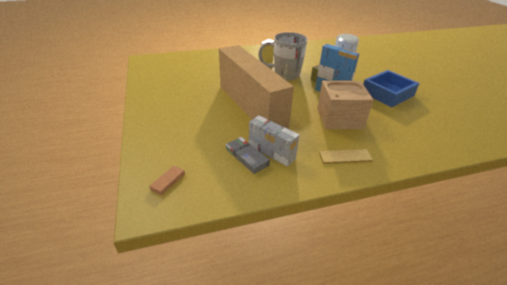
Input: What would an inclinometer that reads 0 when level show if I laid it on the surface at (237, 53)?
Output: 0 deg
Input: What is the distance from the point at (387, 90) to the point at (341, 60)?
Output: 5.4 inches
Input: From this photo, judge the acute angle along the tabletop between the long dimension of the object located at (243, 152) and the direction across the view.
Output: 51 deg
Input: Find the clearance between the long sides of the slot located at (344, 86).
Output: 1.6 inches
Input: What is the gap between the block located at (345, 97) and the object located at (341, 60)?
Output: 1.3 inches
